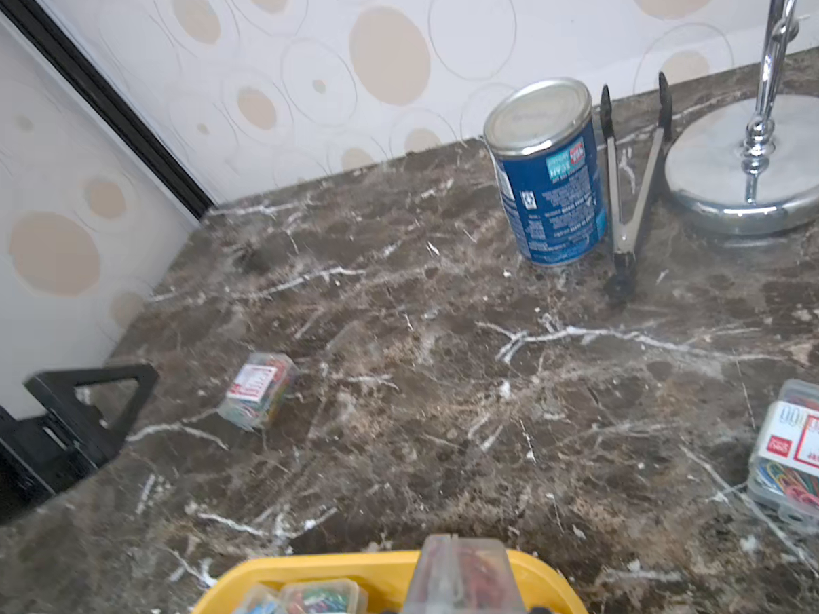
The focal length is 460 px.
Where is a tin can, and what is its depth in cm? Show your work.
Position in the image: (538, 133)
Endpoints: (497, 180), (598, 166)
Apparent size = sqrt((598 - 497)^2 + (180 - 166)^2) = 102 px
Actual size: about 7.9 cm
Distance = focal length * actual size / apparent size = 460 * 7.9 / 102 = 35.6 cm
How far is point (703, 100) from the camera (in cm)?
46.7
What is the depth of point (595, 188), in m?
0.371
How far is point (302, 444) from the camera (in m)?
0.408
